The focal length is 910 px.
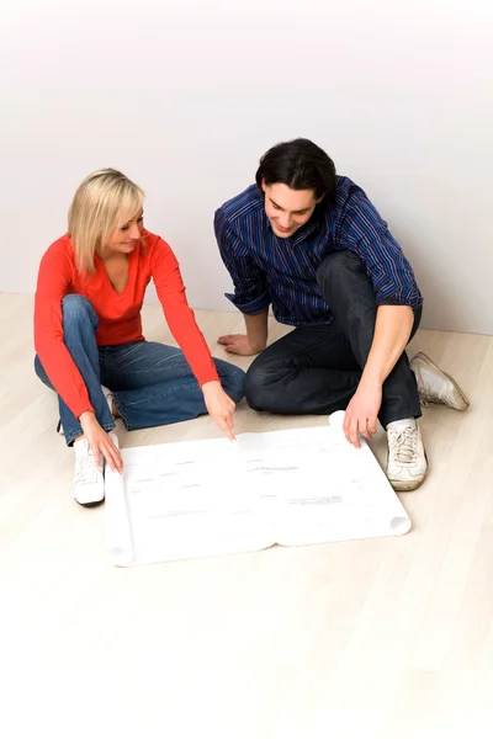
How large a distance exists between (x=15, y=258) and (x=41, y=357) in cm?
110

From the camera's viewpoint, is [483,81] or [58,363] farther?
[483,81]

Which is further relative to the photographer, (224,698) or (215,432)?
(215,432)

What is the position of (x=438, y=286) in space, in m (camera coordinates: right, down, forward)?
(0.54, -0.24, 2.58)

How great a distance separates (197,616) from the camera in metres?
1.58

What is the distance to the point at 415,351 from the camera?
2.51 m

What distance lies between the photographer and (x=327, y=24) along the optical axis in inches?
92.6

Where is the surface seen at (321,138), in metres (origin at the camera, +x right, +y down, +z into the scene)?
(0.20, -0.63, 2.48)

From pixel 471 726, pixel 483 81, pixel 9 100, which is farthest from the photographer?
pixel 9 100

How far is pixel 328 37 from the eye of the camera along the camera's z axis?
2365 millimetres

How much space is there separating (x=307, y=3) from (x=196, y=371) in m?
1.04

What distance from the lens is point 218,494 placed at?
1855 millimetres

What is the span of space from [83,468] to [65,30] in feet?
4.44

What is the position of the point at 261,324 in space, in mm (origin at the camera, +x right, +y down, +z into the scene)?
(41, -120, 2438)

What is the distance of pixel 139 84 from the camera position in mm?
2574

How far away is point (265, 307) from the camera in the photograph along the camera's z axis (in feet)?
7.79

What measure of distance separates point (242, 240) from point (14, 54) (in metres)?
1.01

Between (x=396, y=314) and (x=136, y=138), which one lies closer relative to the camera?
(x=396, y=314)

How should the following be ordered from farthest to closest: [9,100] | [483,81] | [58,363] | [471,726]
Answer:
1. [9,100]
2. [483,81]
3. [58,363]
4. [471,726]

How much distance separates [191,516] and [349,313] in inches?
22.6

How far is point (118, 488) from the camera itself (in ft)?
6.13

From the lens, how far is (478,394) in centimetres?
226

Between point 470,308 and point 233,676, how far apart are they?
148 cm
